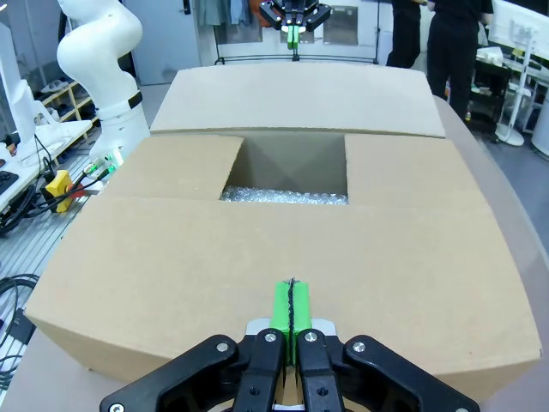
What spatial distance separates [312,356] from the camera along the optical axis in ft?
0.311

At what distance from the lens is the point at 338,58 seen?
356.0 centimetres

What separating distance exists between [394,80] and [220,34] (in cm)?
396.4

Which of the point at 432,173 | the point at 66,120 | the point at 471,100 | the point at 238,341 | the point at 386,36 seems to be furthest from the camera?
the point at 386,36

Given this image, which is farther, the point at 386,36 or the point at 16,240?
the point at 386,36

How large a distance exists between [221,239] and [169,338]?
2.91 inches

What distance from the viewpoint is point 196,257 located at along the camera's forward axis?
7.56 inches

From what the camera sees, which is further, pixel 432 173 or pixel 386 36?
pixel 386 36

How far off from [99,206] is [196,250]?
4.37 inches

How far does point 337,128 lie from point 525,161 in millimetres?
2734

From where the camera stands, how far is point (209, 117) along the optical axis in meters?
0.335

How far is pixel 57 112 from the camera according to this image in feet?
8.061

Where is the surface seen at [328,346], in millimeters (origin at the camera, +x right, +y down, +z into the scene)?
(19, 47, 103)

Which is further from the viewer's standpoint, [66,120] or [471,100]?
[66,120]

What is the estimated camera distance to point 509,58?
2052 mm

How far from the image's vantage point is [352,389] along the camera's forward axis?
9.6 centimetres

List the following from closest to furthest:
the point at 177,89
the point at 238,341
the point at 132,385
the point at 132,385 → the point at 238,341 → the point at 177,89

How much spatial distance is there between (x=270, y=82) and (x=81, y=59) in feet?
1.343

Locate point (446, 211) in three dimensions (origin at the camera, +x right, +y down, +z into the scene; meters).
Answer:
(0.127, -0.002, 0.207)

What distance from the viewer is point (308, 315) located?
11.9cm

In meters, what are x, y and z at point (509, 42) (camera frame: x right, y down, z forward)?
(1.983, -1.456, 1.783)

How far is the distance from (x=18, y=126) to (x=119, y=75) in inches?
13.09

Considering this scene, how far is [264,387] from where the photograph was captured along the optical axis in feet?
0.263
